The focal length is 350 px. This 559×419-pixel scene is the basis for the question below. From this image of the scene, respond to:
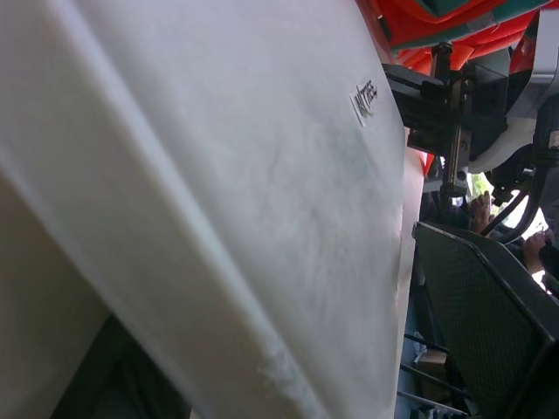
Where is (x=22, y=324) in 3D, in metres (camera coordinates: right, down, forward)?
(-0.046, 0.020, 0.061)

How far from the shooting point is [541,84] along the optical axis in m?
0.155

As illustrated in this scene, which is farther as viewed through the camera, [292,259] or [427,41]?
[427,41]

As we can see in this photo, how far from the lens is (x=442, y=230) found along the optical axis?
3.25 inches

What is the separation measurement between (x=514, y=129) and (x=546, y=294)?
0.157 meters

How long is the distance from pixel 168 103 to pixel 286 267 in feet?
0.114

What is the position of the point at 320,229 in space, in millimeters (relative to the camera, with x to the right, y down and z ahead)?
(8, 4, 72)

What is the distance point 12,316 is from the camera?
0.198 feet

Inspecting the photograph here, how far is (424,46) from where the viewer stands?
281 mm

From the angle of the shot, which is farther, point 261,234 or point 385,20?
point 385,20

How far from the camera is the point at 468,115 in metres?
0.192

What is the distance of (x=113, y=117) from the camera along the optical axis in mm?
49

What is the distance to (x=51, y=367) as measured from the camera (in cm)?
6.4

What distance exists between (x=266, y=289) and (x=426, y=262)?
4.5cm

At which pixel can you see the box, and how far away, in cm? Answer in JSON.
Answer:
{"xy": [226, 174], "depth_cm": 5.9}

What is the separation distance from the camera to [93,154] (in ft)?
0.167

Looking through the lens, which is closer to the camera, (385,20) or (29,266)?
(29,266)

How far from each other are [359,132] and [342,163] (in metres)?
0.022
